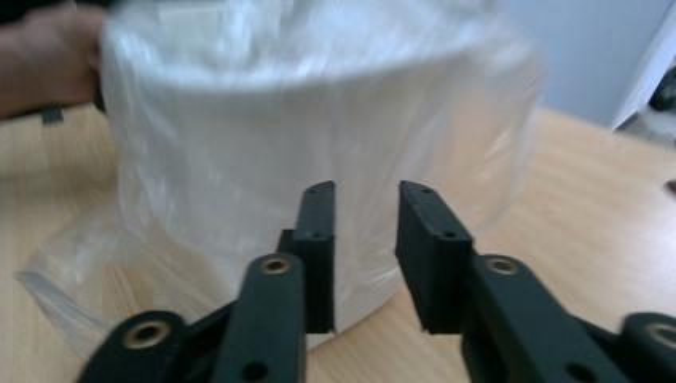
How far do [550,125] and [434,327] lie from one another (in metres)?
0.436

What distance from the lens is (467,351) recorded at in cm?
7.1

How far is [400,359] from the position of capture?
18.8 centimetres

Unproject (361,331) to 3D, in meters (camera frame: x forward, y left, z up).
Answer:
(0.201, -0.015, -0.081)

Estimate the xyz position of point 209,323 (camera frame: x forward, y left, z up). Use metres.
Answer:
(0.063, 0.023, -0.024)

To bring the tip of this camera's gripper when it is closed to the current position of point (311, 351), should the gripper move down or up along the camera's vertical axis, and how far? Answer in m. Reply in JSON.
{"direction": "down", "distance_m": 0.080}

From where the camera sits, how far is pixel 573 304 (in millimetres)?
218

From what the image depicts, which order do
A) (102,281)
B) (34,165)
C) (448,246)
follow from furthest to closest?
(34,165)
(102,281)
(448,246)

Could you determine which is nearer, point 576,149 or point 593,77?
point 576,149

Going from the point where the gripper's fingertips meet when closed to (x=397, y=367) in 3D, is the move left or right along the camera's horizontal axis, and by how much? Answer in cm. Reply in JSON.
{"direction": "right", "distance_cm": 2.4}

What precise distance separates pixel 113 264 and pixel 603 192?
40.8cm

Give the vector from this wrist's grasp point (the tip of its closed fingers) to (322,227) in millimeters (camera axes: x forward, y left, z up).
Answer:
(-32, 12, 0)

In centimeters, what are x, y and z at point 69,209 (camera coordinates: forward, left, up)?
(28.4, 22.1, -1.5)

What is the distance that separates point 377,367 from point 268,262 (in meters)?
0.143

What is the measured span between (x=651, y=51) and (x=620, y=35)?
0.503 ft

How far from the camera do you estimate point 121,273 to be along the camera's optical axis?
0.760 ft

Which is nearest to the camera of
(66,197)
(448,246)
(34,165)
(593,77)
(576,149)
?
(448,246)

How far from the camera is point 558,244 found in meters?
0.259

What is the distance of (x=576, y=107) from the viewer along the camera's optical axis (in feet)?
5.142

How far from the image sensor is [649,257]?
250 mm

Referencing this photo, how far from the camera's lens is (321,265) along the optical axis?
0.076 m

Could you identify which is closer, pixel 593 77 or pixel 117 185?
pixel 117 185

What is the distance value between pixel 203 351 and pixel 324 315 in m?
0.027

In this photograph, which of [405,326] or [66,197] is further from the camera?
[66,197]

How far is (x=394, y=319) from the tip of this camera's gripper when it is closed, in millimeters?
119

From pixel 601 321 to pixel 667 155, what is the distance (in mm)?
278

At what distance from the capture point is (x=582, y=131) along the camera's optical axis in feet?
1.350
